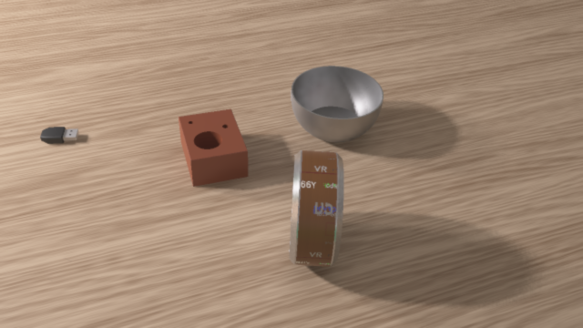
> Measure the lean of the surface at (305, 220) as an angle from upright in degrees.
Roughly 34°
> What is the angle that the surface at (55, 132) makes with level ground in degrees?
Roughly 2°
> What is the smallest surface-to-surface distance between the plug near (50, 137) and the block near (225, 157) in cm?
Roughly 10 centimeters
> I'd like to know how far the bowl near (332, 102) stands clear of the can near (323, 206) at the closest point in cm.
Roughly 7 centimeters
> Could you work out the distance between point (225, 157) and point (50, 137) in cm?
Roughly 17 centimeters
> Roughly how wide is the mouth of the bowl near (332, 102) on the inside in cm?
Roughly 8 centimeters
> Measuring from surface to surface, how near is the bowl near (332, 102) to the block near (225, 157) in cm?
Roughly 6 centimeters
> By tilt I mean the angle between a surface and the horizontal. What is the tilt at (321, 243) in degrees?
Roughly 79°
